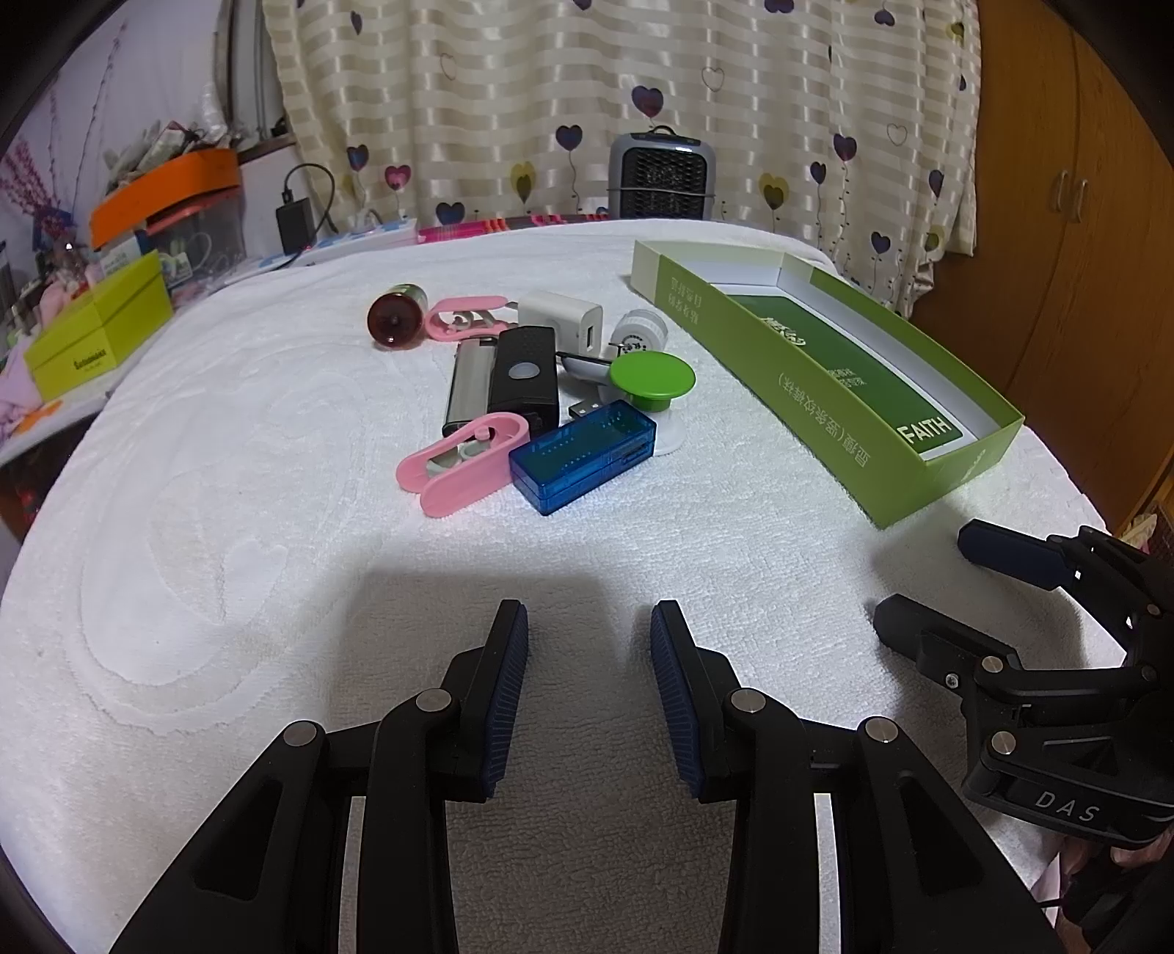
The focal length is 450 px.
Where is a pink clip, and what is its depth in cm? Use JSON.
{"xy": [470, 478], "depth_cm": 14.8}
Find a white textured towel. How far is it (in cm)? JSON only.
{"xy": [226, 571], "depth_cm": 12.6}
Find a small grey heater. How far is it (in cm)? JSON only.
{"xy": [658, 173], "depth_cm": 39.1}
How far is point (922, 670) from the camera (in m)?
0.101
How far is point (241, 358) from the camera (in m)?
0.230
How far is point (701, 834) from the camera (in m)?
0.083
